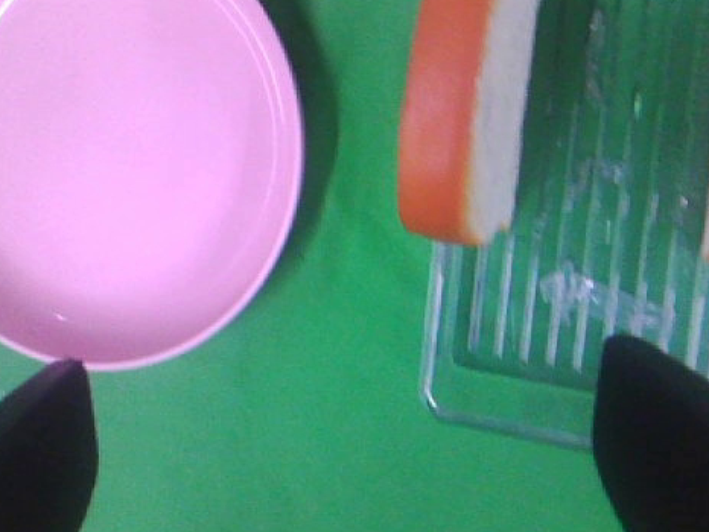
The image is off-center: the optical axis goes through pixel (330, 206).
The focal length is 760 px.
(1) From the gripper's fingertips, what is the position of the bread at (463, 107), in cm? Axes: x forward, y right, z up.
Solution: (9.7, 3.8, 6.0)
